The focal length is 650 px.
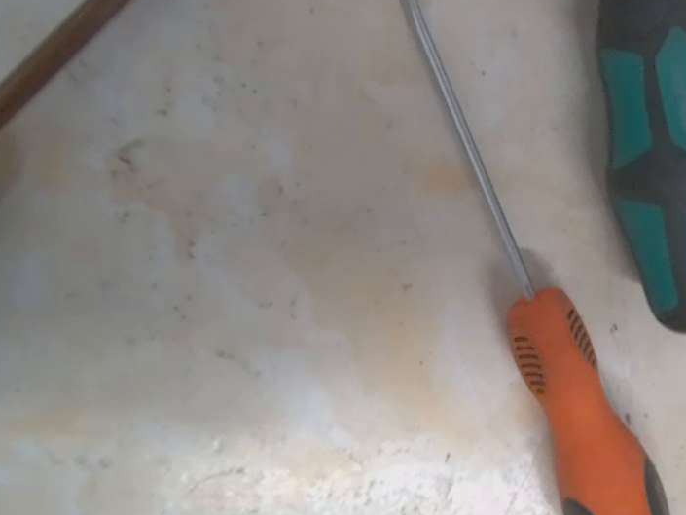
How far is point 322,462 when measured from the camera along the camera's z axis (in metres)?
0.16

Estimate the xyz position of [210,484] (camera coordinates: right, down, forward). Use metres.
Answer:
(-0.028, 0.048, 0.158)

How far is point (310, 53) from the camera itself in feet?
0.47

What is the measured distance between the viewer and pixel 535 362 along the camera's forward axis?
0.14m

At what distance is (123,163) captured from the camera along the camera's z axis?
0.15 meters

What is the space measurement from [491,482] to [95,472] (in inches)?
3.55

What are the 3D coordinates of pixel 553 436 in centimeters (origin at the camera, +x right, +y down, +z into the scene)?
(5.1, 4.1, 15.0)

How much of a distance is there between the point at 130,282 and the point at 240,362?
2.7 cm

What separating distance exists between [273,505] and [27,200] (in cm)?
8.0

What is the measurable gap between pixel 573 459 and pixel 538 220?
0.177ft

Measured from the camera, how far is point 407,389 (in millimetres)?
158

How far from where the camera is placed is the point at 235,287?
0.496 feet

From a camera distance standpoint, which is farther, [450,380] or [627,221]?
[450,380]

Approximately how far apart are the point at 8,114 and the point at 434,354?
96 millimetres

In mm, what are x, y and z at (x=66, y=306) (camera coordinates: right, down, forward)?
(-53, 10, 150)

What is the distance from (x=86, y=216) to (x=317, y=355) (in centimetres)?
5.4

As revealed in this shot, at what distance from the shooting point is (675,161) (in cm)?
12.5

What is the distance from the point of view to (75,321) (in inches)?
5.92

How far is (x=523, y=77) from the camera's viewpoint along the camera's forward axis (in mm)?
147
